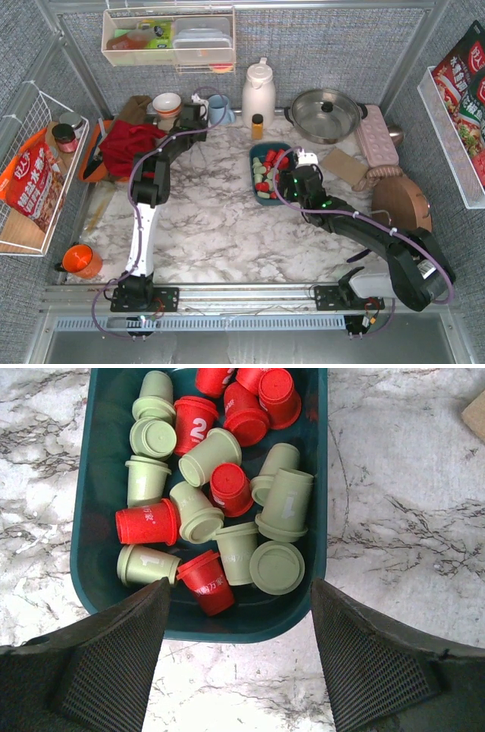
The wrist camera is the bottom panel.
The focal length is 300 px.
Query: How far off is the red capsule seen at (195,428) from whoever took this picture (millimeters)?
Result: Maybe 233 millimeters.
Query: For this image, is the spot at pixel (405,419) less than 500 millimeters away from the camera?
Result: Yes
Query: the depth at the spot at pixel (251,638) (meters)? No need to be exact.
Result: It's about 0.17 meters away.
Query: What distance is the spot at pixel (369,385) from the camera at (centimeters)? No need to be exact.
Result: Depth: 25 centimeters.
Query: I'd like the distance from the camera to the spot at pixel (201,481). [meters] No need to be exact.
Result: It's roughly 0.22 meters from the lens.
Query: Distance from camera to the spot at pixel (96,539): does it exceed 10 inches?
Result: No
